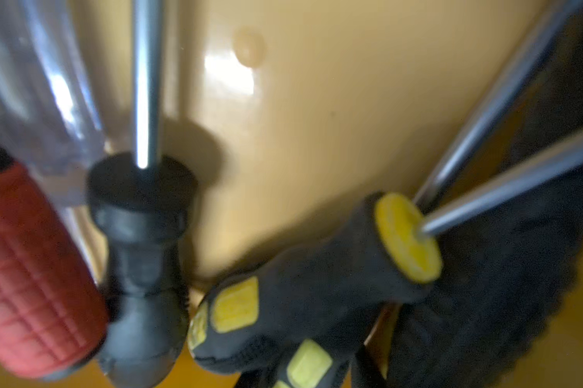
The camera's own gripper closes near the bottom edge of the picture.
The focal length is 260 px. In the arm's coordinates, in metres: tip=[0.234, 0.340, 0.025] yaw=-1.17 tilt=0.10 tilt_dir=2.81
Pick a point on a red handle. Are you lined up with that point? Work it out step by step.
Red handle: at (8, 273)
Spot straight below the gripper: (303, 372)
Gap right in the image ≈ -0.058 m
Gap up in the image ≈ 0.057 m
Image right, in the arm's axes = (cos(yaw), sin(yaw)) = (cos(-1.17), sin(-1.17)) = (0.390, -0.921)
Image up, in the arm's axes = (-sin(yaw), cos(yaw)) = (0.921, 0.390)
Move = gap right · image right + gap up · image up = -0.058 · (0.390, -0.921) + 0.057 · (0.921, 0.390) = (0.030, 0.076) m
Target = tip + move = (0.234, 0.340) + (0.030, 0.076) = (0.264, 0.416) m
Length of the move = √(0.030² + 0.076²) = 0.082 m
Lined up (within 0.02 m)? 0.082 ≥ 0.02, so no
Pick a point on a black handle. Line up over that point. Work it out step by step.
Black handle: at (141, 260)
Spot straight below the gripper: (303, 372)
Gap right in the image ≈ -0.042 m
Gap up in the image ≈ 0.050 m
Image right, in the arm's axes = (cos(yaw), sin(yaw)) = (cos(-1.17), sin(-1.17)) = (0.390, -0.921)
Image up, in the arm's axes = (-sin(yaw), cos(yaw)) = (0.921, 0.390)
Move = gap right · image right + gap up · image up = -0.042 · (0.390, -0.921) + 0.050 · (0.921, 0.390) = (0.030, 0.058) m
Target = tip + move = (0.234, 0.340) + (0.030, 0.058) = (0.264, 0.398) m
Length of the move = √(0.030² + 0.058²) = 0.065 m
Lined up to begin with (within 0.02 m)? 0.065 ≥ 0.02, so no
